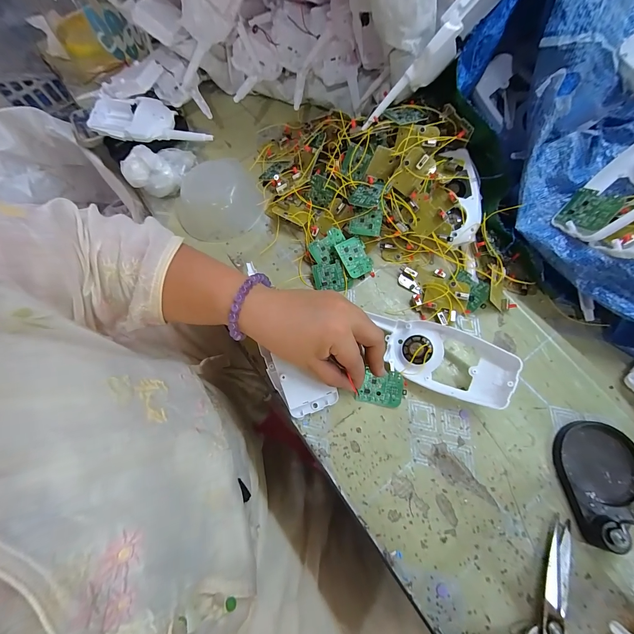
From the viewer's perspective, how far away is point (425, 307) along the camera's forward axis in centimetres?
31.1

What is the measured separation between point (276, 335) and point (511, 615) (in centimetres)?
27.7

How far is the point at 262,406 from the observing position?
49.0 cm

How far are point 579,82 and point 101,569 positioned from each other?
0.49m

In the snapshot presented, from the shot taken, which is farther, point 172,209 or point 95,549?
point 172,209

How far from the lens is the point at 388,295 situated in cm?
33.0

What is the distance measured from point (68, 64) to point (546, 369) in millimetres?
826

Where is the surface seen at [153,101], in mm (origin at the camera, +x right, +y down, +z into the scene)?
(-219, -289, 397)

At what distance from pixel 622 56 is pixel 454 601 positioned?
47.7 cm

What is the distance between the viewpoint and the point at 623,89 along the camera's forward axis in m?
0.27

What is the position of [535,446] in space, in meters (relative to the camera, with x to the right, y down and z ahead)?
(0.196, 0.116, 0.266)

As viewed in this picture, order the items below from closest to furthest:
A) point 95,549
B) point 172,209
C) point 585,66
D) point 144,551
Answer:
point 95,549 < point 144,551 < point 585,66 < point 172,209

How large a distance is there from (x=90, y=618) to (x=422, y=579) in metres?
0.22

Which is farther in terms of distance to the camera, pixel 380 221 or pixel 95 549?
pixel 380 221

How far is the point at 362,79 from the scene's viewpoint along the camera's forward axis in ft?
1.31

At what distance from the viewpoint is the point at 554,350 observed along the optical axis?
29.6 cm

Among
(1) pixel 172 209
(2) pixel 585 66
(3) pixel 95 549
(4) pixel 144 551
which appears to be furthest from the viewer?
(1) pixel 172 209

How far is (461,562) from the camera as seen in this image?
238 mm

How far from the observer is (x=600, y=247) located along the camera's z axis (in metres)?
0.26

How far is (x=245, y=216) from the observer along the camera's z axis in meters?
0.36

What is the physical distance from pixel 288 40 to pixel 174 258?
351 millimetres

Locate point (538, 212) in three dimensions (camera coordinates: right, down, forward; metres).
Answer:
(0.223, -0.105, 0.299)
